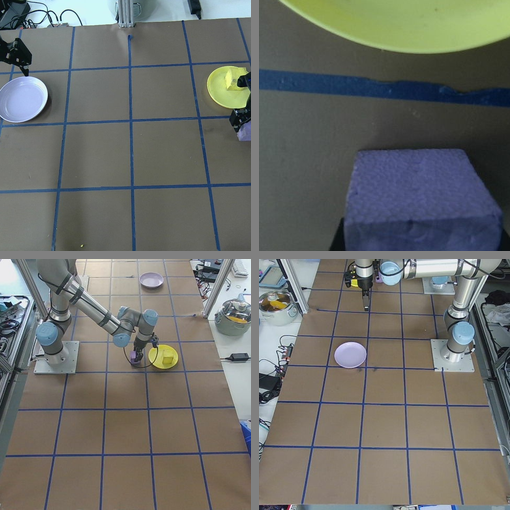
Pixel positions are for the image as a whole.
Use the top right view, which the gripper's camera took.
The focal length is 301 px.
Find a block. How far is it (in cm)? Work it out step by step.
Location: (422, 212)
Edges: (345, 211), (501, 211)
Apparent span = 501 - 345 = 156 px
Real span ≈ 6.0 cm
Distance from the camera = focal length × real span / apparent span = 301 × 6.0 / 156 = 11.6 cm
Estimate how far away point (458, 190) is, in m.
0.127
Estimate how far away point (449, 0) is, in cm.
13.7
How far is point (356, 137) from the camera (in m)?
0.165
